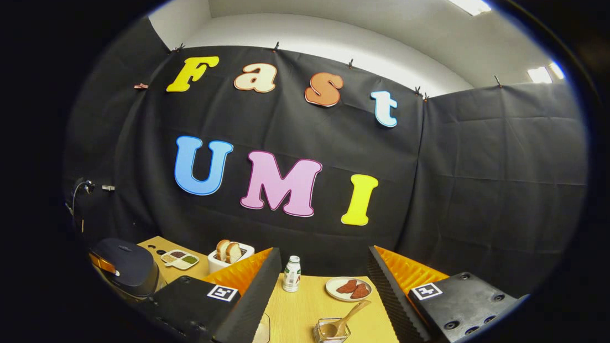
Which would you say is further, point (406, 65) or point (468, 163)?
point (406, 65)

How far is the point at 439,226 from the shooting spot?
0.718m

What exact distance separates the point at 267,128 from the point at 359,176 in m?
0.555

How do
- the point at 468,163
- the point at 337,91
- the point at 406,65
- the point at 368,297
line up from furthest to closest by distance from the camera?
the point at 406,65, the point at 337,91, the point at 468,163, the point at 368,297

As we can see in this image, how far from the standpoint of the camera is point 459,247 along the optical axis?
54.6 cm

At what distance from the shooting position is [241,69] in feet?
2.746

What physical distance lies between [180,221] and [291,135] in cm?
79.2

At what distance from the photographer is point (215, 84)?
2.587 feet

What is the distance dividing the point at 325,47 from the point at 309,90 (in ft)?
1.848

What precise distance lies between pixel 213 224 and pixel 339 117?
934mm

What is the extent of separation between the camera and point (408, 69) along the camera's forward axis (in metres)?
1.110

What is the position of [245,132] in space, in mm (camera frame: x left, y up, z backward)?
(300, 219, -840)

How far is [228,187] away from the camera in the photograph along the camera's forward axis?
809 mm

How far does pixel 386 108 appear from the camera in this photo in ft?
3.205

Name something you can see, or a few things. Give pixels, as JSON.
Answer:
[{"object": "small divided tray", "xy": [179, 258]}]

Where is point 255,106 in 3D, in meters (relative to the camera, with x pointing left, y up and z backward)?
(0.269, 0.384, -0.855)

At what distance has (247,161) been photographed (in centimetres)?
83.3

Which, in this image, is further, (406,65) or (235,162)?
(406,65)
